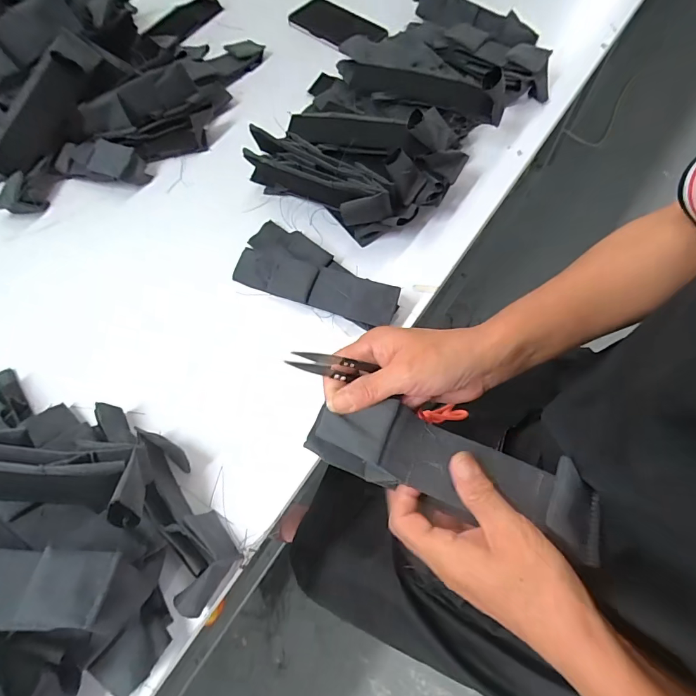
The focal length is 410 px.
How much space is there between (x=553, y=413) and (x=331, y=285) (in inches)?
10.08

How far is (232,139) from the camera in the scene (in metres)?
0.594

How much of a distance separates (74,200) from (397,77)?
471 mm

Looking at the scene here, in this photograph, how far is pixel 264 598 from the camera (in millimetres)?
1008

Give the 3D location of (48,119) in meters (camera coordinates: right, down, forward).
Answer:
(-0.415, -0.316, 0.561)

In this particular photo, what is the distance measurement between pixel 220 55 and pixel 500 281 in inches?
63.44

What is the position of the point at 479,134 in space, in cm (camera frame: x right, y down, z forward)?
(18.1, -29.5, 55.8)

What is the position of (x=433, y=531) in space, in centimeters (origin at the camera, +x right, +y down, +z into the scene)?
(5.0, 10.8, 23.7)

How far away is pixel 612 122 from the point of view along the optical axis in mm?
1611

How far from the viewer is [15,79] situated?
55.5cm

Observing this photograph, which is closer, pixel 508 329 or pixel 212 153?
pixel 508 329

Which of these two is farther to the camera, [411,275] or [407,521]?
[411,275]

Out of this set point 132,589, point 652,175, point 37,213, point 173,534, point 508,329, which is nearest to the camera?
point 508,329

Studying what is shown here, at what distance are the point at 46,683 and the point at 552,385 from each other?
0.459m

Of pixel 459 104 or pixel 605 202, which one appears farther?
pixel 605 202

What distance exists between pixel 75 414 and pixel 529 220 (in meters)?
1.849

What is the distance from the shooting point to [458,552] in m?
0.223

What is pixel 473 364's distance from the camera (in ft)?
0.852

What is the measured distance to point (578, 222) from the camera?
1.853m

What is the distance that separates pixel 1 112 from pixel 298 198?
1.411 feet

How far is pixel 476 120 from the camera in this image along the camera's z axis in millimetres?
509

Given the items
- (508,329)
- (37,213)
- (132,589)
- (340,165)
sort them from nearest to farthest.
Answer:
1. (508,329)
2. (132,589)
3. (340,165)
4. (37,213)

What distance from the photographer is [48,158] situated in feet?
1.921
